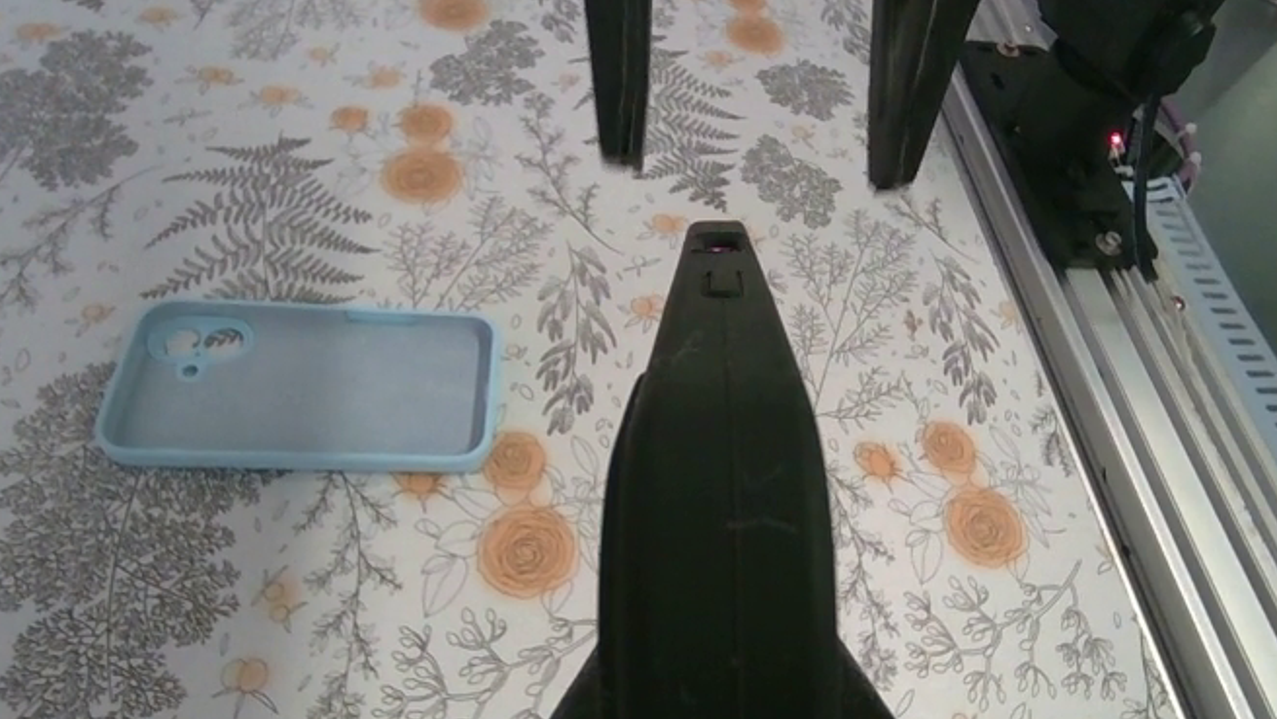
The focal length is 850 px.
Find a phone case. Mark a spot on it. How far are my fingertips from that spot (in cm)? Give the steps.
Where the fingertips would meet: at (718, 653), depth: about 9.5 cm
Phone case: at (292, 390), depth: about 35.8 cm
Ahead = object depth - fingertip depth = 35.8 - 9.5 = 26.3 cm
Right of the fingertips: about -17.6 cm
Down from the fingertips: about -1.6 cm
Straight-line distance = sqrt(ahead^2 + right^2 + down^2) = sqrt(26.3^2 + (-17.6)^2 + (-1.6)^2) = 31.7 cm
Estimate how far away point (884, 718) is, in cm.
6.4
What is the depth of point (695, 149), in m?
0.49
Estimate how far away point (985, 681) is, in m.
0.34
